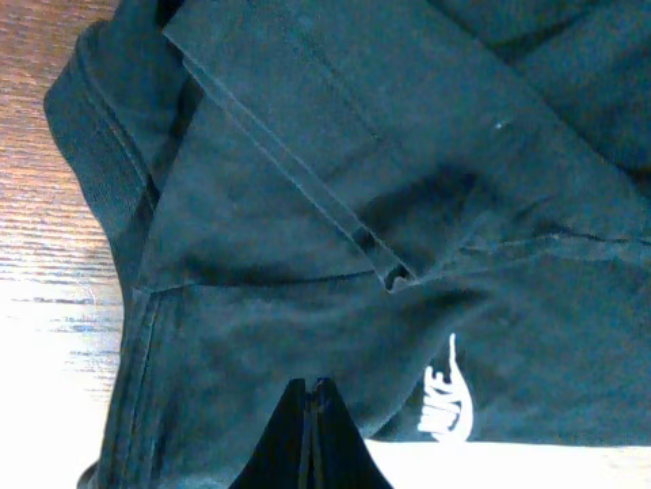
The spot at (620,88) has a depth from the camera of fifteen centimetres.
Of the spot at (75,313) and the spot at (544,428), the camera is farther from the spot at (544,428).
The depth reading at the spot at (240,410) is seventeen centimetres.
